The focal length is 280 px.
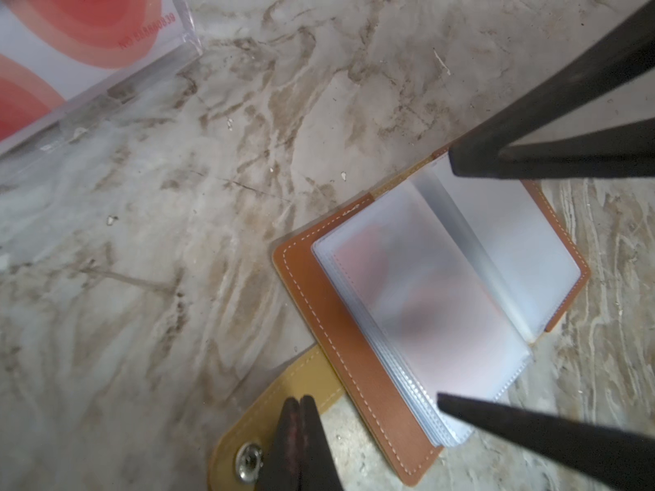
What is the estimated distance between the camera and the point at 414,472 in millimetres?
111

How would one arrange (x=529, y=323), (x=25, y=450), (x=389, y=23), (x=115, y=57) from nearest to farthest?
(x=25, y=450) → (x=115, y=57) → (x=529, y=323) → (x=389, y=23)

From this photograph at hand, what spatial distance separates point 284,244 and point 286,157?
42 mm

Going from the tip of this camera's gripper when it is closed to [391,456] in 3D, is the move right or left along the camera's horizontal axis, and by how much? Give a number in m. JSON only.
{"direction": "right", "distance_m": 0.036}

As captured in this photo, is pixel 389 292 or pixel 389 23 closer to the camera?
pixel 389 292

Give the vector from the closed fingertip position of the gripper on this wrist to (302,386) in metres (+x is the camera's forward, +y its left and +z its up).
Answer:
(0.015, -0.001, 0.003)

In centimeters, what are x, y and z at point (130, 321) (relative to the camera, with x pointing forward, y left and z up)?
(9.3, 7.2, -2.6)

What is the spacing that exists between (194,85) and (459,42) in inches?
6.90

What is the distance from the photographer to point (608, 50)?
0.079 metres

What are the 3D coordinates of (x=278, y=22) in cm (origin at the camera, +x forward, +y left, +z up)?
(15.2, 2.7, 11.2)

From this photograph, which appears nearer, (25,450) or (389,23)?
(25,450)

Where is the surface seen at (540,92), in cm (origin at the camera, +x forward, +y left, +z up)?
(8.8, -5.9, 4.0)

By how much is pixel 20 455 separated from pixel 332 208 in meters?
0.138

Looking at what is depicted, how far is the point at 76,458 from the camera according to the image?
0.256ft

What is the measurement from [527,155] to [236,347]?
12.3 cm

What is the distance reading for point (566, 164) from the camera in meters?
0.104

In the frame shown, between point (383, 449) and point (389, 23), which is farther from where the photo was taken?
point (389, 23)

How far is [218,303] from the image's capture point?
105mm

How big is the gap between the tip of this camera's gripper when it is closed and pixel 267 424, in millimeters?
15

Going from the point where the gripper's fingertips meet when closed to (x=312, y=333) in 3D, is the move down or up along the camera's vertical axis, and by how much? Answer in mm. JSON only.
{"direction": "up", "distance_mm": 20}

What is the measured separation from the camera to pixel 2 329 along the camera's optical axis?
0.079m

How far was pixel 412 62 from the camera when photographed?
18.0 cm

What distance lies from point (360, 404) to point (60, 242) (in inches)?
4.99

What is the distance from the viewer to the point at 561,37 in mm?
245

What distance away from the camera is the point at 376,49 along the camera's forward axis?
172mm

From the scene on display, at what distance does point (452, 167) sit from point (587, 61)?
40 mm

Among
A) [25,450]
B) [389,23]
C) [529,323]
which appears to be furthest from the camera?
[389,23]
